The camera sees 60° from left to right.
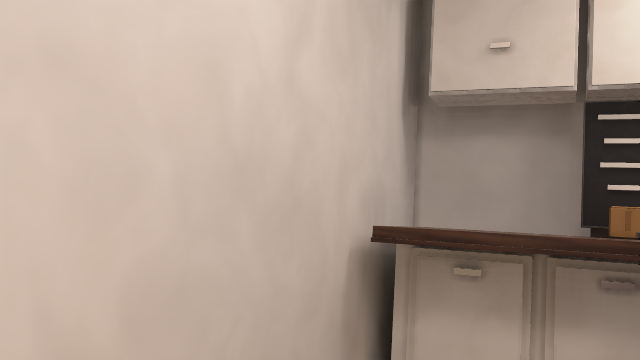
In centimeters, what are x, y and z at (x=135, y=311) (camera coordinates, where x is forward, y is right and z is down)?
(122.4, -40.4, 28.8)

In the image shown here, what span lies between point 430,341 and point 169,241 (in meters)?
1.63

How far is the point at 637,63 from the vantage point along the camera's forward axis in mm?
2652

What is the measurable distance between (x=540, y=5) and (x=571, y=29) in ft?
0.66

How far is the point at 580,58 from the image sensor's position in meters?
3.16

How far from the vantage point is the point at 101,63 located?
1.12m

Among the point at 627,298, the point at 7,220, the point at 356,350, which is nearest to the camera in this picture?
the point at 7,220

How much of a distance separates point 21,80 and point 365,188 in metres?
1.83

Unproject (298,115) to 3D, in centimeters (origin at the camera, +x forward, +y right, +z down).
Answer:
(194.4, -7.5, -22.5)

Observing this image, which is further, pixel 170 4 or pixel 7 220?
pixel 170 4

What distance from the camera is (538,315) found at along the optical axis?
2.42 m

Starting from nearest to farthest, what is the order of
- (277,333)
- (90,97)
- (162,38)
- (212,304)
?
(90,97)
(162,38)
(212,304)
(277,333)

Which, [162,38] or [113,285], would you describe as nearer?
[113,285]

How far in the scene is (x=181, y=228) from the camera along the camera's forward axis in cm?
136.4

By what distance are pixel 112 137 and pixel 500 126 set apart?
262.9 cm

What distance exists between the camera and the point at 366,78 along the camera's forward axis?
8.510 feet

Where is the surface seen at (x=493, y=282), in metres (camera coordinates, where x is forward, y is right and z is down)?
(2.480, 0.771, 0.455)

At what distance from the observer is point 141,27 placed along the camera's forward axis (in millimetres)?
1218

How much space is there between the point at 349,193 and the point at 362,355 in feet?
2.64

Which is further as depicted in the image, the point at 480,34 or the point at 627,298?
the point at 480,34

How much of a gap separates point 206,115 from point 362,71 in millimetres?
1241

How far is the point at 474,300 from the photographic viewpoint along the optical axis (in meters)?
2.51

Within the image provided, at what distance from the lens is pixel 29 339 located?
98.1cm
